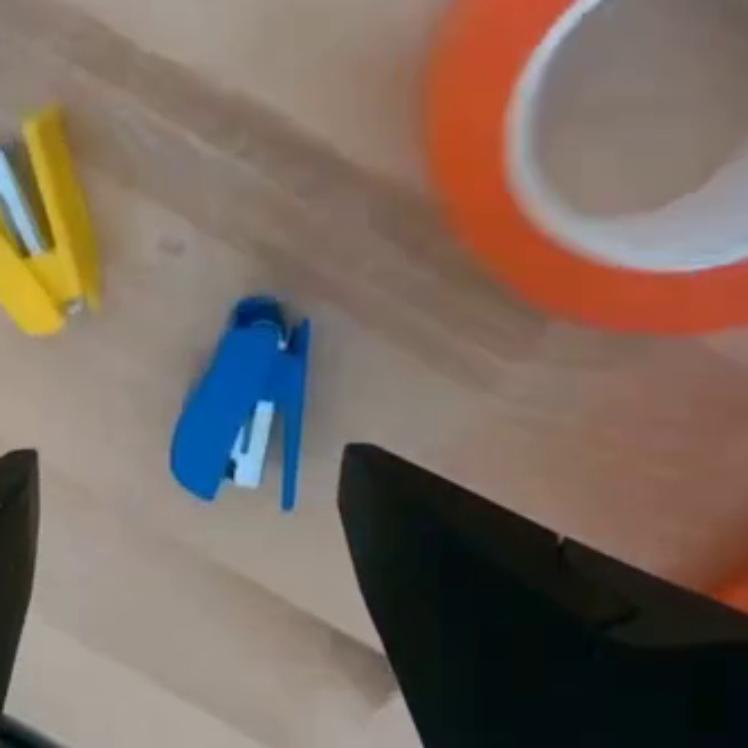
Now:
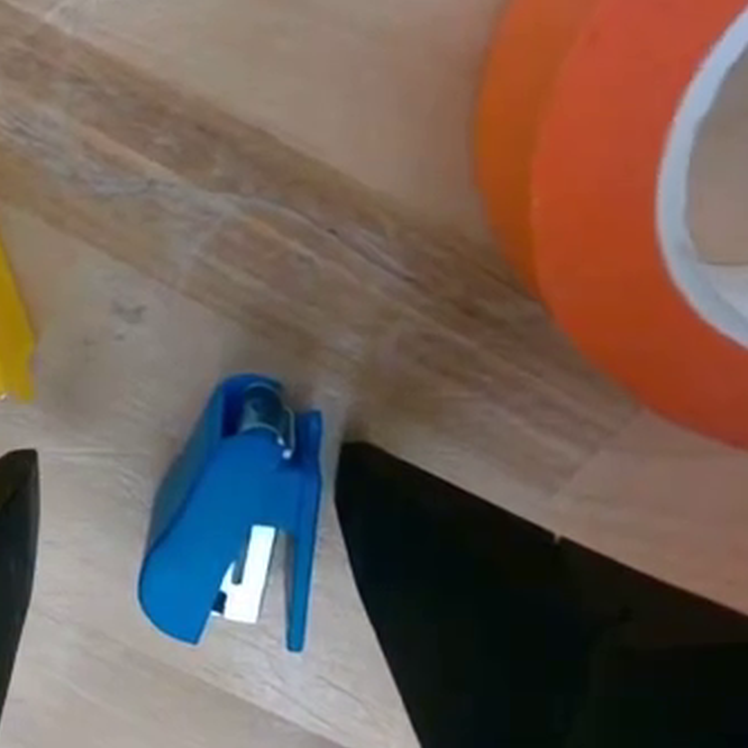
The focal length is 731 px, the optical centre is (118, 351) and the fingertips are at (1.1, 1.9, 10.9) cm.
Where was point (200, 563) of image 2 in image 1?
[216, 434]
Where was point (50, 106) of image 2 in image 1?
[123, 96]
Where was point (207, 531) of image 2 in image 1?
[222, 405]
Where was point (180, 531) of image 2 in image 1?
[201, 404]
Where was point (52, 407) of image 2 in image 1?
[112, 316]
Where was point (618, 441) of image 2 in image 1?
[535, 351]
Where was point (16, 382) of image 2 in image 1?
[90, 291]
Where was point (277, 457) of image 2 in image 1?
[276, 346]
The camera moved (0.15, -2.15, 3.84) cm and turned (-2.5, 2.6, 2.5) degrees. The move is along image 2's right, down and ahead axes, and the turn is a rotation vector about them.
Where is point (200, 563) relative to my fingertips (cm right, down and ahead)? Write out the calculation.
Same point in image 1: (216, 434)
Lens distortion: small
Corrected for the turn = (216, 434) rotated by (2.5, -2.6, -2.5) degrees = (185, 398)
Shift in y = 398 - 563 = -165 px
Pixels from centre = 398 - 351 = 47 px
Depth = (focal length * move down - pixels from centre * move ahead) / shift = (731 * (-2.15) - 47 * 3.84) / (-165) = (-1571.65 - 180.48) / (-165) = -1752.13 / (-165) = 10.6 cm
Right of the camera = (x - centre x) * depth / focal length = (200 - 118) * 10.6 / 731 = 1.2 cm
Down from the camera = (y - centre y) * depth / focal length = (563 - 351) * 10.6 / 731 = 3.1 cm
Offset = (right, down, depth) - fingertips = (1.2, 3.1, 10.6) - (1.1, 1.9, 10.9) = (0.1, 1.2, -0.3) cm
Between the fingers? maybe
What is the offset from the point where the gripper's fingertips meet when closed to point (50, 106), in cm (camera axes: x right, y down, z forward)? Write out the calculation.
Same point in image 1: (123, 96)
Lens distortion: small
Corrected for the turn = (123, 96) rotated by (2.5, -2.6, -2.5) degrees = (78, 60)
Shift in y = 60 - 106 = -46 px
Pixels from centre = 60 - 351 = -291 px
Depth = (focal length * move down - pixels from centre * move ahead) / shift = (731 * (-2.15) - (-291) * 3.84) / (-46) = (-1571.65 - (-1117.44)) / (-46) = -454.21 / (-46) = 9.9 cm
Right of the camera = (x - centre x) * depth / focal length = (50 - 118) * 9.9 / 731 = -0.9 cm
Down from the camera = (y - centre y) * depth / focal length = (106 - 351) * 9.9 / 731 = -3.3 cm
Offset = (right, down, depth) - fingertips = (-0.9, -3.3, 9.9) - (1.1, 1.9, 10.9) = (-2.0, -5.2, -1.0) cm
Between the fingers? no
